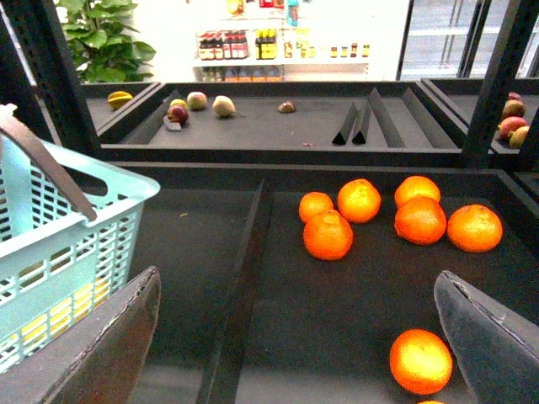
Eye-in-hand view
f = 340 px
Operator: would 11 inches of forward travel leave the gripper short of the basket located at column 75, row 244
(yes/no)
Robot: No.
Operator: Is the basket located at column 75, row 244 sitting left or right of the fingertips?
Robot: The basket located at column 75, row 244? left.
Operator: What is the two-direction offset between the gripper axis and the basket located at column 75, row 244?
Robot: Move the gripper 7.8 inches left and 4.9 inches down.
